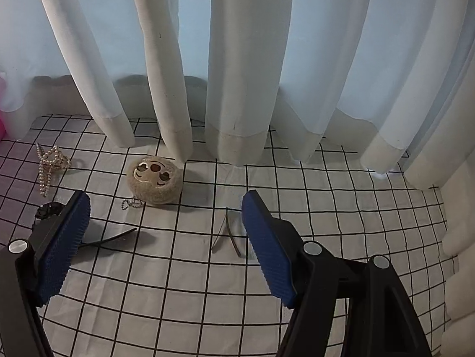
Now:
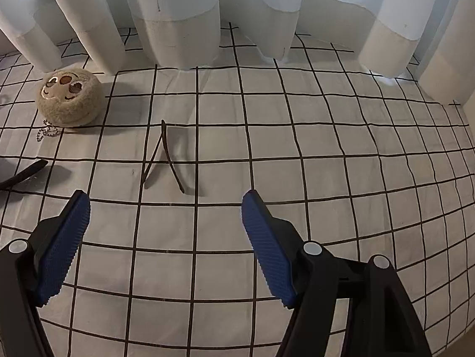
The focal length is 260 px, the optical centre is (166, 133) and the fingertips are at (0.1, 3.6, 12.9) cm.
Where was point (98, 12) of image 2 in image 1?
[184, 114]
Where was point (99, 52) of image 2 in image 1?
[178, 147]
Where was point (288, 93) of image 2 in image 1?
[308, 189]
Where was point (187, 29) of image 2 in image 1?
[248, 141]
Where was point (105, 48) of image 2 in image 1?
[184, 144]
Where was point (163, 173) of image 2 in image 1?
[225, 243]
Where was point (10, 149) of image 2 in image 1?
[94, 211]
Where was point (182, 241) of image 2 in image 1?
[237, 288]
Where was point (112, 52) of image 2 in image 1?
[187, 147]
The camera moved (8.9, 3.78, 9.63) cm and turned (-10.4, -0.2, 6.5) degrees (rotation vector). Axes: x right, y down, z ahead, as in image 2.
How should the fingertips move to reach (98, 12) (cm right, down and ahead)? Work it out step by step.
Same point in image 1: (184, 114)
Lens distortion: too large to triangulate
Depth ≈ 23.2 cm
Right of the camera ≈ -6.8 cm
Down from the camera ≈ -12.1 cm
From the fingertips = (right, down, depth) - fingertips = (-6.8, -12.1, 23.2) - (0.1, 3.6, 12.9) = (-6.9, -15.7, 10.3) cm
Between the fingers? no
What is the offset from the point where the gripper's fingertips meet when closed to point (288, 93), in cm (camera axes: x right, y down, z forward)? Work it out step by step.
Same point in image 1: (308, 189)
Lens distortion: too large to triangulate
Depth ≈ 24.8 cm
Right of the camera ≈ 12.8 cm
Down from the camera ≈ -4.2 cm
From the fingertips = (right, down, depth) - fingertips = (12.8, -4.2, 24.8) - (0.1, 3.6, 12.9) = (12.7, -7.8, 11.9) cm
Between the fingers? no
